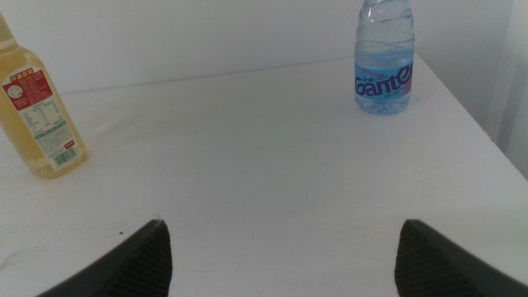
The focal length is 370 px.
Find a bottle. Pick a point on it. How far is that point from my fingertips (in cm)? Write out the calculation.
Where the fingertips would meet: pixel (281, 251), depth: about 11.9 cm
Bottle: pixel (384, 56), depth: about 41.3 cm
Ahead = object depth - fingertip depth = 41.3 - 11.9 = 29.4 cm
Right of the fingertips: about 13.1 cm
Down from the fingertips: about -13.6 cm
Straight-line distance = sqrt(ahead^2 + right^2 + down^2) = sqrt(29.4^2 + 13.1^2 + (-13.6)^2) = 34.9 cm
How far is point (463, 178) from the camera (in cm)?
34.0
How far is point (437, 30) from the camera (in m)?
0.588
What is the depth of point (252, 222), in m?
0.332
